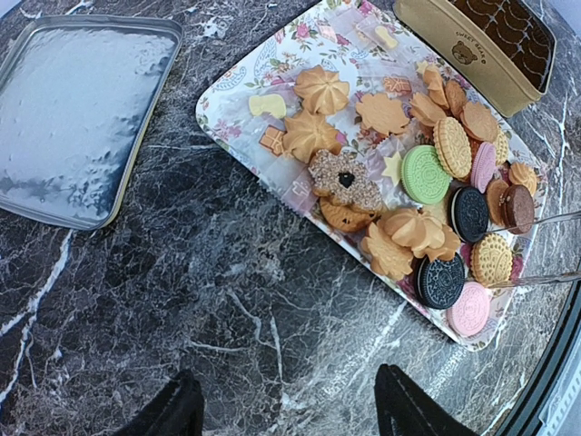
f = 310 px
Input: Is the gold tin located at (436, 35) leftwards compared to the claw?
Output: no
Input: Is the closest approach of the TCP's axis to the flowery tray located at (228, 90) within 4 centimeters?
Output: no
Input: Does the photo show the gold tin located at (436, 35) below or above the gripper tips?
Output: above
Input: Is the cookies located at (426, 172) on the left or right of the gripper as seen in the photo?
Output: right
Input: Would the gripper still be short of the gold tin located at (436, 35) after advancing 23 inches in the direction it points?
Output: no
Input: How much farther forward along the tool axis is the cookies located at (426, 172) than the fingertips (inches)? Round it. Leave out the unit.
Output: 6
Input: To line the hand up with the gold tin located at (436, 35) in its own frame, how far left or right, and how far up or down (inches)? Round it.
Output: right by 6 / up by 6
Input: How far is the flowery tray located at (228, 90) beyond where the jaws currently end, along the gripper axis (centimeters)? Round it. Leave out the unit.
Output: 17
